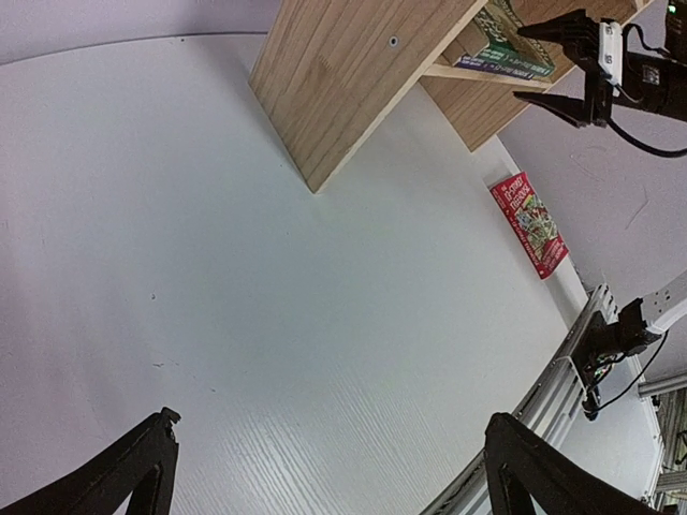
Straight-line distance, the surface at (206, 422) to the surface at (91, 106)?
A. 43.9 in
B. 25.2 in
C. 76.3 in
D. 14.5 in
D
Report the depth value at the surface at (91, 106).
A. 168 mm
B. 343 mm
B
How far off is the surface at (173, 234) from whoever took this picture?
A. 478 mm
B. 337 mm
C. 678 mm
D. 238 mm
B
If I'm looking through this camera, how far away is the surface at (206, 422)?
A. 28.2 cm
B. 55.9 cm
A
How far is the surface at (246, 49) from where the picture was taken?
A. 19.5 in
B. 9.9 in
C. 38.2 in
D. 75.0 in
A
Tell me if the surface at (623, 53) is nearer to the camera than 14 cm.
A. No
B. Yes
A
